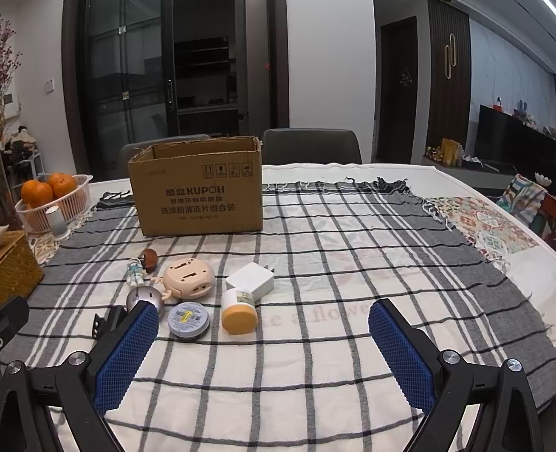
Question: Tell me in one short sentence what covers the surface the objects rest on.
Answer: The surface is covered by a white cloth with dark checked lines and a fringed edge.

Question: What's the camera's distance to the round tin at (189, 320)?
Answer: Maybe 274 millimetres.

Question: Determine whether the checked cloth at (301, 360) is located at a distance greater than 200 millimetres from the camera. True or false?
Answer: true

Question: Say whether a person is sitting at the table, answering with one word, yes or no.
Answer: No

Question: i need the depth for the white charger at (251, 277)
Answer: Estimated at 336 millimetres.

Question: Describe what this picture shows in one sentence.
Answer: Two black gripper arms with blue pads reach over a table holding a cardboard box, a basket of orange fruit and a cluster of small items.

